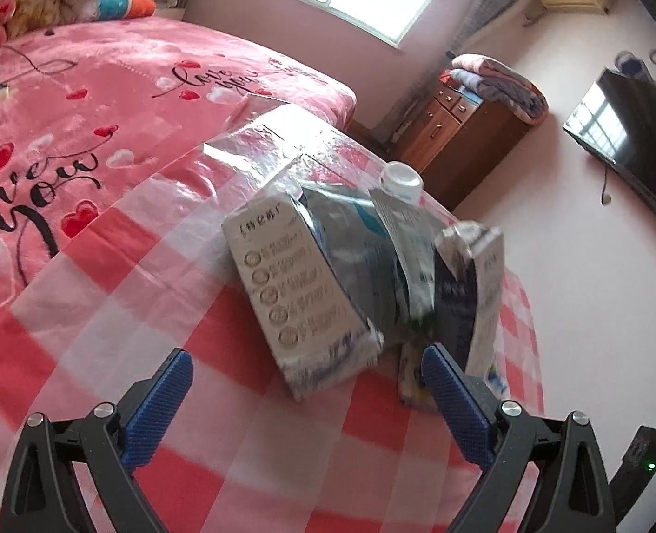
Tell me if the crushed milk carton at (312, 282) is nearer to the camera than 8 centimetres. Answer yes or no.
No

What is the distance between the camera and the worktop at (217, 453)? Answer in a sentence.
The distance from the camera to the worktop at (217, 453) is 12.2 centimetres.

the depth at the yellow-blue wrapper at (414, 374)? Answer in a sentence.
The estimated depth of the yellow-blue wrapper at (414, 374) from the camera is 21.2 centimetres.

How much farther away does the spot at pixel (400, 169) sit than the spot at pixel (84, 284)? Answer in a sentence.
Behind the spot at pixel (84, 284), at a greater camera distance, sits the spot at pixel (400, 169), by 11.2 centimetres.

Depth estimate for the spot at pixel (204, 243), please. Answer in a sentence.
The spot at pixel (204, 243) lies at roughly 19.4 centimetres from the camera.

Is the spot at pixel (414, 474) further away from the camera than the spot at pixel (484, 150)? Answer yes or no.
No

